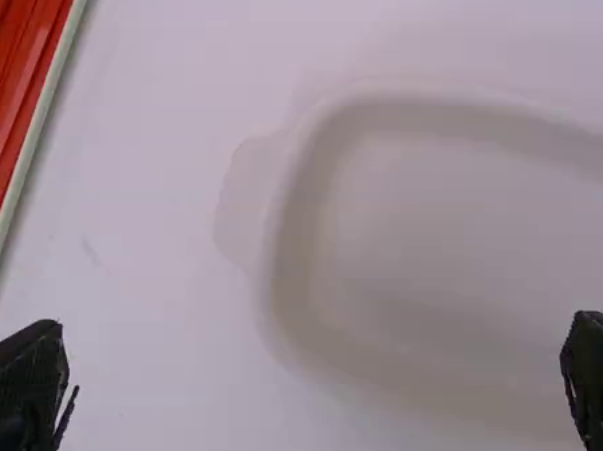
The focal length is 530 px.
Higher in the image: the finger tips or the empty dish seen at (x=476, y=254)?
the empty dish seen at (x=476, y=254)
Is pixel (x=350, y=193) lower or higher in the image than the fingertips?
higher
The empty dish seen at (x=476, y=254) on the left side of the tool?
no
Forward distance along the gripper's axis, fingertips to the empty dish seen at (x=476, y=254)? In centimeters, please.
13.9 centimeters
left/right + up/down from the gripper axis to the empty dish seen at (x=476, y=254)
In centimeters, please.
right: 7.7 centimeters, down: 8.3 centimeters
